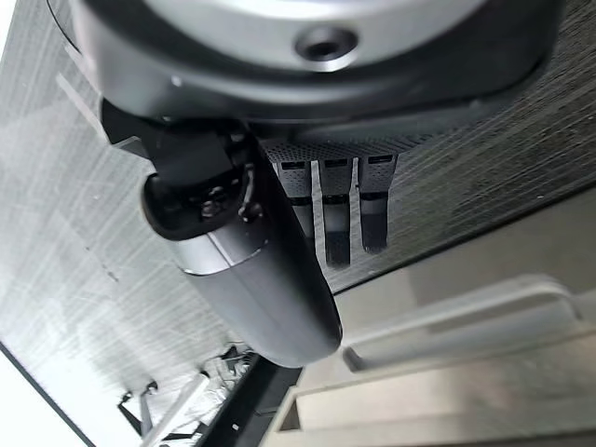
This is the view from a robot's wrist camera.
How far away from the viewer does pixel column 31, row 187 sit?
~117.9 cm.
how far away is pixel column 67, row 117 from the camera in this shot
~94.0 cm.
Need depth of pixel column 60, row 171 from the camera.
~106.7 cm.
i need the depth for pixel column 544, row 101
~49.4 cm.
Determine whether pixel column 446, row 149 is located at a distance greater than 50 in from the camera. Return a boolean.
False
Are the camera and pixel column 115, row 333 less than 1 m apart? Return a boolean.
False
